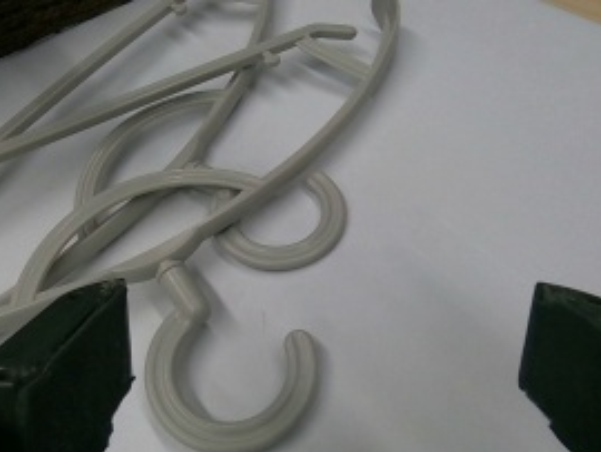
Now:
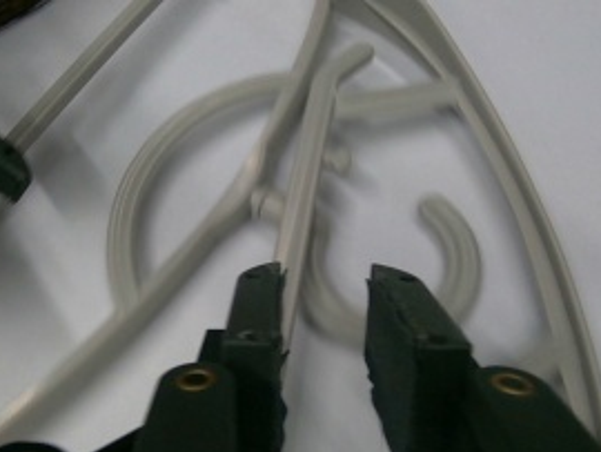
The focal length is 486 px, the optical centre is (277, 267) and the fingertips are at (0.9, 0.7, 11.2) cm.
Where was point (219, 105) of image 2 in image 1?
[168, 110]
